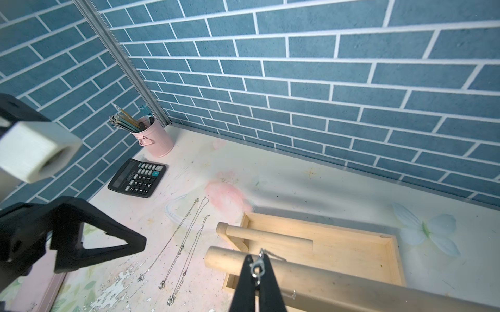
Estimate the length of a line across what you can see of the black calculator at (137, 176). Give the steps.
Physical span ≈ 11.8 cm
Endpoints: (134, 195), (140, 161)
Apparent span = sqrt((140 - 134)^2 + (195 - 161)^2) = 35 px
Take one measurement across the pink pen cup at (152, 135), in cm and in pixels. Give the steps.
Physical span ≈ 9.4 cm
Endpoints: (140, 145), (163, 128)
Apparent span = sqrt((163 - 140)^2 + (145 - 128)^2) = 29 px
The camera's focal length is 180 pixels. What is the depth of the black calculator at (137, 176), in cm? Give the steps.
Depth = focal length * physical span / apparent span = 180 * 11.8 / 35 = 60.7 cm
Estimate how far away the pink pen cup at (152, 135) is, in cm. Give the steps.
Depth = focal length * physical span / apparent span = 180 * 9.4 / 29 = 58.3 cm
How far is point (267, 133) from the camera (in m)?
0.561
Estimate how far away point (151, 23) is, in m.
0.468
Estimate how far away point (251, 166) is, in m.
0.547
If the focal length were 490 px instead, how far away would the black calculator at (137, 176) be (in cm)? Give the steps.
Depth = focal length * physical span / apparent span = 490 * 11.8 / 35 = 165.2 cm
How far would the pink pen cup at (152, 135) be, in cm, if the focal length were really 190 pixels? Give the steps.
Depth = focal length * physical span / apparent span = 190 * 9.4 / 29 = 61.6 cm
